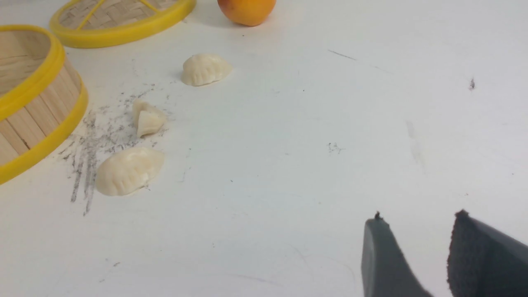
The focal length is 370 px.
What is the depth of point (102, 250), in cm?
25.4
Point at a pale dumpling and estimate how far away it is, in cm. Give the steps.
Pixel: (149, 116)
Opposite edges: (133, 119), (161, 111)
Size in pixels = √((161 − 133)² + (119 − 111)²) = 29 px
Actual size ≈ 2.6 cm
Depth = focal length × actual size / size in pixels = 370 × 2.6 / 29 = 33.2 cm
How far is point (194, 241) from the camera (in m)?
0.247
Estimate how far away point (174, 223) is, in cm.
26.0
